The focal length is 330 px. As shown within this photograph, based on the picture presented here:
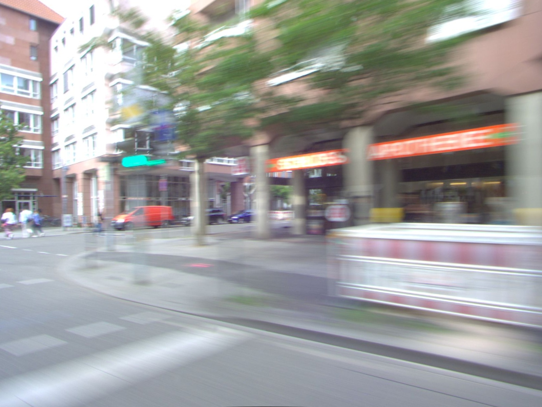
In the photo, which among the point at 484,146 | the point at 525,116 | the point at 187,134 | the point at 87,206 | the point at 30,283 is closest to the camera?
the point at 30,283

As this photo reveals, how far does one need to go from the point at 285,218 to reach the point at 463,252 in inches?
1549

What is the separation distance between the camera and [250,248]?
1208cm

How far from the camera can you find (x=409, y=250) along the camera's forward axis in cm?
438

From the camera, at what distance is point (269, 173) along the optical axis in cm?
1528

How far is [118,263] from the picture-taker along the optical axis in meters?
9.31

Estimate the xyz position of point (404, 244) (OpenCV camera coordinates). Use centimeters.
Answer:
(177, 52, 443)

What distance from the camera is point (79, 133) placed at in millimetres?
31201

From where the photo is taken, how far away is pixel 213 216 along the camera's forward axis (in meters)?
32.0

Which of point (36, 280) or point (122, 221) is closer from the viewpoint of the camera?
point (36, 280)

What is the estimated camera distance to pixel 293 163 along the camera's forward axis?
14118mm

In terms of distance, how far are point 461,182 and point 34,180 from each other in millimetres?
39653

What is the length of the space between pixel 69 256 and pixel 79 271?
3413 millimetres

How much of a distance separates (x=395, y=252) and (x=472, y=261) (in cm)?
88

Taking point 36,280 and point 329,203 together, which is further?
point 329,203

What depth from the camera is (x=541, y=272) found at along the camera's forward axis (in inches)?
141

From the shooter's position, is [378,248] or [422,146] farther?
[422,146]

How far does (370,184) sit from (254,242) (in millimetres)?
5313

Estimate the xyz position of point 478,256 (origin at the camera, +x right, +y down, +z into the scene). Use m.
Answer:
(2.43, 0.60, 3.93)

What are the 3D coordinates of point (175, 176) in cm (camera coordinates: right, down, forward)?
(-1071, -289, 3708)

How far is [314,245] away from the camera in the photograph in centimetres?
1281

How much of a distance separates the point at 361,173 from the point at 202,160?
7357 millimetres

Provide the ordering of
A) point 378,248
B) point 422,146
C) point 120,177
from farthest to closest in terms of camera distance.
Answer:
point 120,177 → point 422,146 → point 378,248
